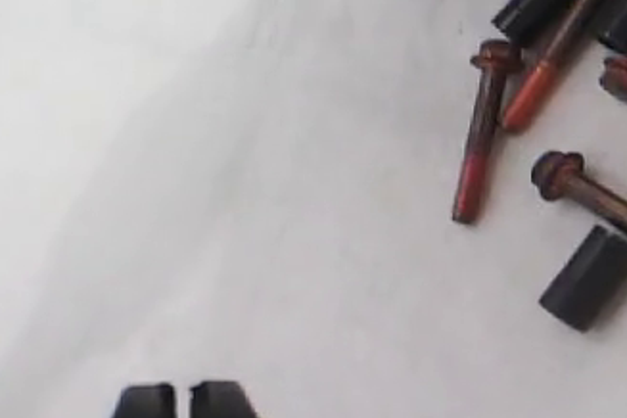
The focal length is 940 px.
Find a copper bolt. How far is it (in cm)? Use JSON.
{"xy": [557, 175], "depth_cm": 33.1}
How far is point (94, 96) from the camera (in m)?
0.582
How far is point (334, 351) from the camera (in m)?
0.385
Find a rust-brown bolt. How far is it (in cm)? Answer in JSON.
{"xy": [497, 58], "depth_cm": 36.8}
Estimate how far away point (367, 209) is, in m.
0.397
